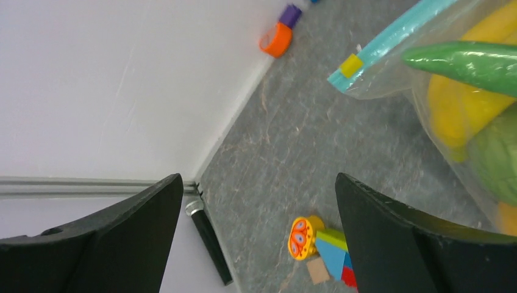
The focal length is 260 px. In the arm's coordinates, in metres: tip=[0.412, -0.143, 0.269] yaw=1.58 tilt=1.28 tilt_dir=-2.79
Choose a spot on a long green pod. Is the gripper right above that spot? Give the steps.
Long green pod: pixel (478, 63)
Going straight down, the gripper lands at: (415, 196)
Offset right in the image: about 0.099 m
Offset up in the image: about 0.055 m
Image right, in the arm's axes = (cos(yaw), sin(yaw)) = (cos(1.58), sin(1.58)) = (-0.009, 1.000)
Image up, in the arm's axes = (-sin(yaw), cos(yaw)) = (-1.000, -0.009)
Move = offset right * image right + offset up * image up = 0.099 * (-0.009, 1.000) + 0.055 * (-1.000, -0.009) = (-0.056, 0.099) m
Target = tip + move = (0.412, -0.143) + (-0.056, 0.099) = (0.356, -0.044) m
Distance to move = sqrt((-0.056)^2 + 0.099^2) = 0.114 m
Lined up (within 0.02 m)? 0.114 >= 0.02, so no
